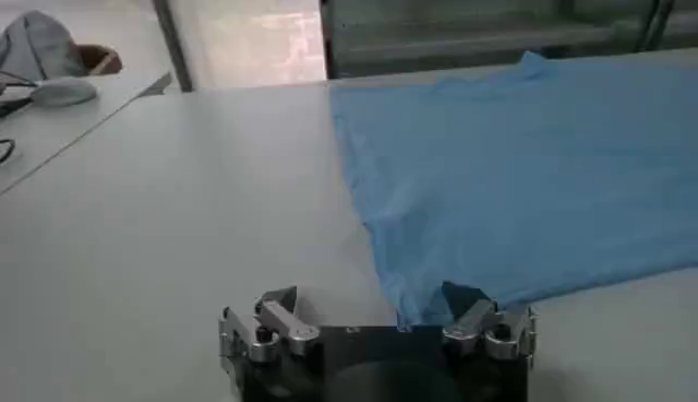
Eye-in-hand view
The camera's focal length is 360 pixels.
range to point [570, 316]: 20.5 cm
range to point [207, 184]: 36.3 cm
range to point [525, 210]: 28.9 cm
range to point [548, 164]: 34.4 cm
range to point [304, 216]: 30.4 cm
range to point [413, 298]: 22.1 cm
